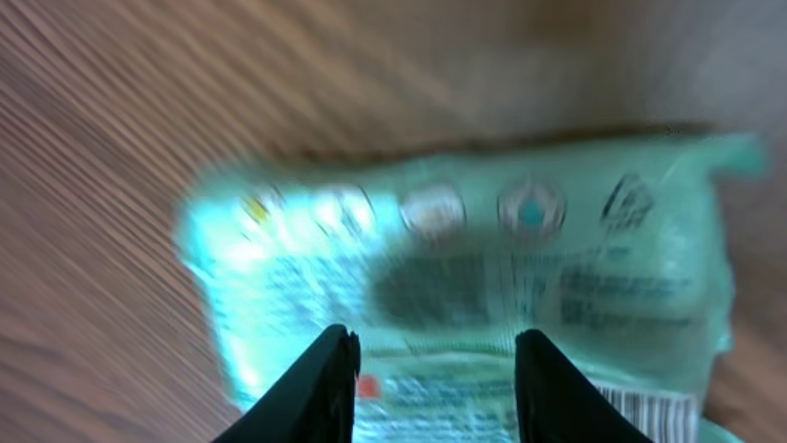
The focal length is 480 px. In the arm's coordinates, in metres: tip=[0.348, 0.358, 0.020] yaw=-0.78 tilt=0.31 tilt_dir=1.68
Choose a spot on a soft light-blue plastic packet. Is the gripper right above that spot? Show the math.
Soft light-blue plastic packet: at (446, 251)
Going straight down, the gripper lands at: (465, 310)
Offset right in the picture ≈ -0.004 m
Offset up in the picture ≈ 0.014 m
Picture right, in the arm's axes = (cos(yaw), sin(yaw)) = (cos(-0.78), sin(-0.78)) = (0.711, -0.703)
Picture up, in the arm's axes = (-sin(yaw), cos(yaw)) = (0.703, 0.711)
Move = offset right × picture right + offset up × picture up = -0.004 × (0.711, -0.703) + 0.014 × (0.703, 0.711) = (0.007, 0.013) m
Target = tip + move = (0.348, 0.358) + (0.007, 0.013) = (0.355, 0.371) m
Distance to move = √(0.007² + 0.013²) = 0.015 m
Lined up (within 0.02 m)? 0.015 < 0.02, so yes
